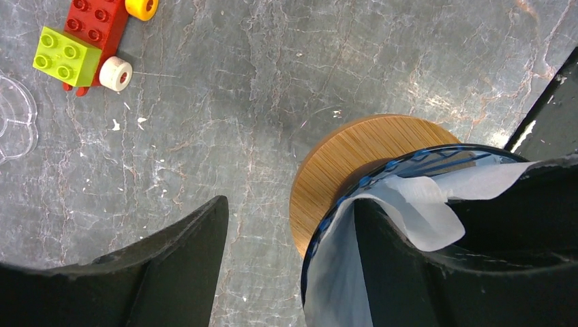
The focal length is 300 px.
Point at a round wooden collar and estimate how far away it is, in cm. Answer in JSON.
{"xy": [379, 136], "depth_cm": 14.0}
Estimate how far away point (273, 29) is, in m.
0.257
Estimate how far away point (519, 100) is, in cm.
28.2
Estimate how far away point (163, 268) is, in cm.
7.4
